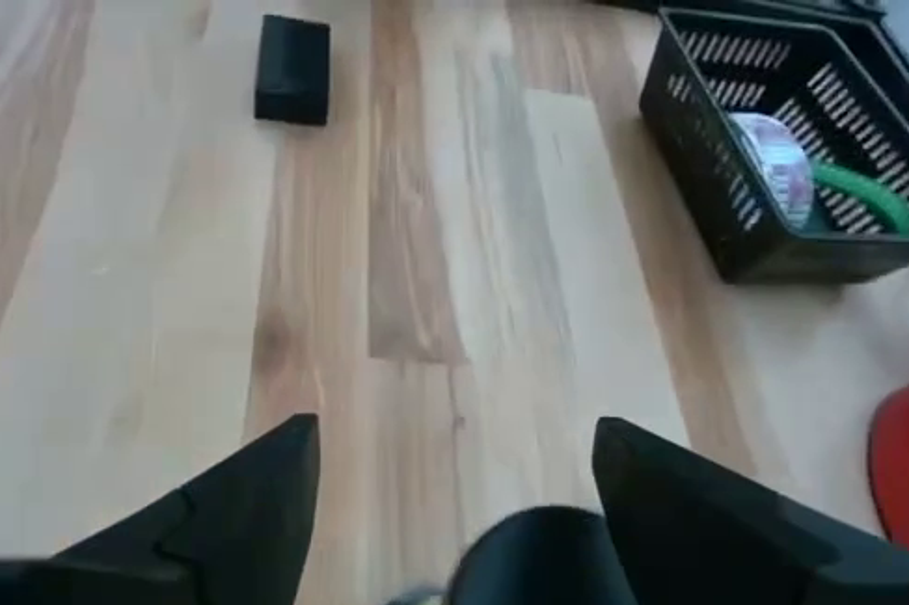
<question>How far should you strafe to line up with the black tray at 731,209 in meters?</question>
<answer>Right 0.141 meters.</answer>
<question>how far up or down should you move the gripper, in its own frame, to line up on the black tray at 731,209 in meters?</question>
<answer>Up 0.014 meters.</answer>
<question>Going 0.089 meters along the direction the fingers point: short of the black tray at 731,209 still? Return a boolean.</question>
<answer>True</answer>
